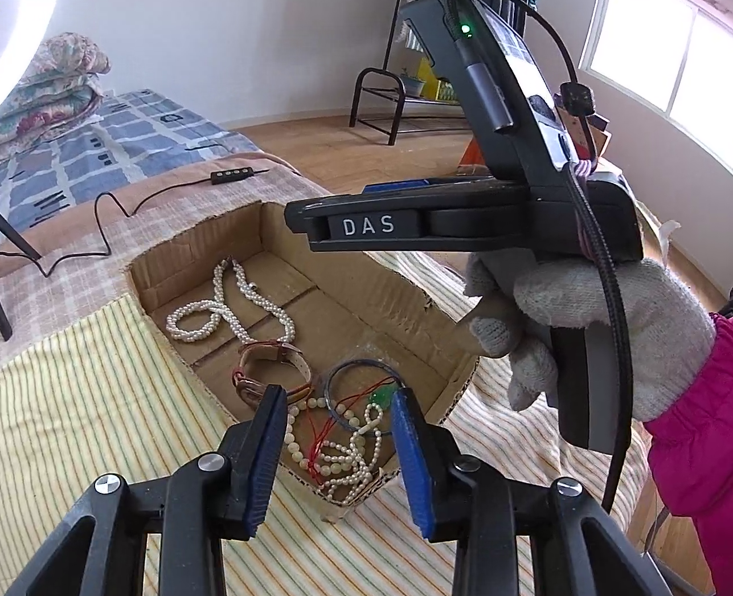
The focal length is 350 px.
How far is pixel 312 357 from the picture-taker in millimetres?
290

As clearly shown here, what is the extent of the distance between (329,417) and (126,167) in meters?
0.616

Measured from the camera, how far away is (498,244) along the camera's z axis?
104 mm

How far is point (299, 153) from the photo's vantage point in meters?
1.444

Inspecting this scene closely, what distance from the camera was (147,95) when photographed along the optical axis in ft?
3.187

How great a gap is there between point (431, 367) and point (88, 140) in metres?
0.948

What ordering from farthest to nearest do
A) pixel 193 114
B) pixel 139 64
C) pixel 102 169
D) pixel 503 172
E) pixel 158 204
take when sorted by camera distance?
pixel 139 64, pixel 193 114, pixel 102 169, pixel 158 204, pixel 503 172

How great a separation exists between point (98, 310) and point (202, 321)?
11.8cm

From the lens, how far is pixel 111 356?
24.3 centimetres

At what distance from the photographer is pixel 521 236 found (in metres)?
0.104

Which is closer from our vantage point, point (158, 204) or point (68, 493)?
point (68, 493)

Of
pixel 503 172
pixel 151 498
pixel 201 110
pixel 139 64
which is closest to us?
pixel 151 498

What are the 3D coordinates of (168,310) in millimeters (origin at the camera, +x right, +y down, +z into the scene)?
(-182, 10, 287)

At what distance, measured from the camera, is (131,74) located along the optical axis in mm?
1015

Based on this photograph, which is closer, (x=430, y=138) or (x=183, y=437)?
(x=183, y=437)

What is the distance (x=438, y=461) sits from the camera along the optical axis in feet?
0.267

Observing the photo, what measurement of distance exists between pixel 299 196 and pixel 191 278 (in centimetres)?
23.0

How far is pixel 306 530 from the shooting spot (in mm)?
193

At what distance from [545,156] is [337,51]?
2.113 meters

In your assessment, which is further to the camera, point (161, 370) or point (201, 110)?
point (201, 110)

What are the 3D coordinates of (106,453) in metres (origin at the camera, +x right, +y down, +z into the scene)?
(-0.189, 0.115, 0.186)

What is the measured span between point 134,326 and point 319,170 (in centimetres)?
119.9

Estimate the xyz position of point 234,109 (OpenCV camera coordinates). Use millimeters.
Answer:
(-654, -971, 1519)
